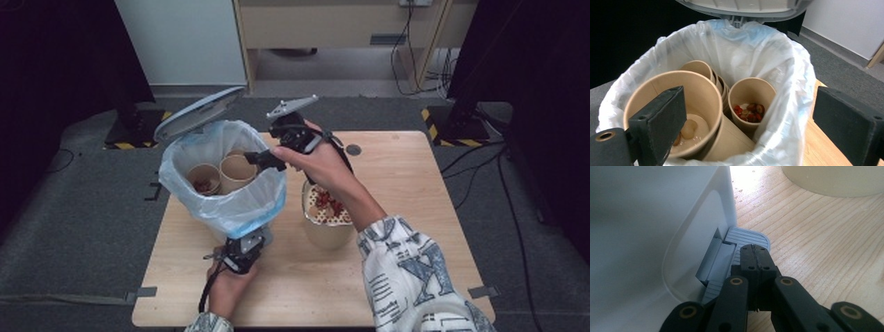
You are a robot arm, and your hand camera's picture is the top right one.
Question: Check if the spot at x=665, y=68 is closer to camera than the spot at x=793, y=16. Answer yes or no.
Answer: no

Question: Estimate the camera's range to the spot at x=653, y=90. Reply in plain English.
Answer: The spot at x=653, y=90 sits about 136 mm away.

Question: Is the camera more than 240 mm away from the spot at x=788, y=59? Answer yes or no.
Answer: no

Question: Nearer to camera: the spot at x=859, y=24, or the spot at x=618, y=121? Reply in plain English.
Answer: The spot at x=618, y=121, it seems.

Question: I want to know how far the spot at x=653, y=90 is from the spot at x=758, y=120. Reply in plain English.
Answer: It comes to 176 mm.

